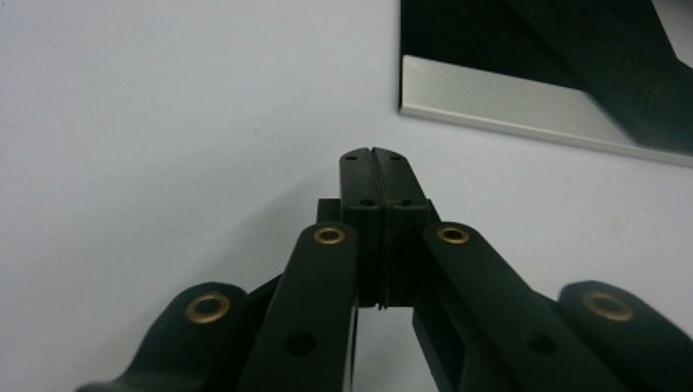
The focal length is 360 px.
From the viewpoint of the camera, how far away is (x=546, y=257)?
13.8cm

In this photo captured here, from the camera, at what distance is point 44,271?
0.345ft

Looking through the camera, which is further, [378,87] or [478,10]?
[478,10]

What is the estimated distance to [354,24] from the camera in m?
0.18

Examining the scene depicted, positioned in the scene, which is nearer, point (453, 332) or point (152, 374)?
point (152, 374)

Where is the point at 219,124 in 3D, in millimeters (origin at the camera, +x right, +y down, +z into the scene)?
(-49, -28, 139)

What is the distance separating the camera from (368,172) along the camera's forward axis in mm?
98

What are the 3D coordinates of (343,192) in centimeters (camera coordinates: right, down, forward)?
(-0.1, -0.1, 8.8)

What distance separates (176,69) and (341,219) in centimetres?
11.0

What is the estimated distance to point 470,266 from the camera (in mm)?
66

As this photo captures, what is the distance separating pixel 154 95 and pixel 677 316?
0.22 m

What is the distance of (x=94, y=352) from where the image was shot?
0.323ft

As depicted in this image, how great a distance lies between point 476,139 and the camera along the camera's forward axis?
0.16m

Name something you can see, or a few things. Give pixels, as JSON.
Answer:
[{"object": "mirror tile", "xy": [528, 104]}]

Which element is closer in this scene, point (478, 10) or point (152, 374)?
point (152, 374)

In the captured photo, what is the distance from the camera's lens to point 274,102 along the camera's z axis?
0.15 meters

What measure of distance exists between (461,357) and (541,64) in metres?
0.18

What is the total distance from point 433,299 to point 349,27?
0.15 m
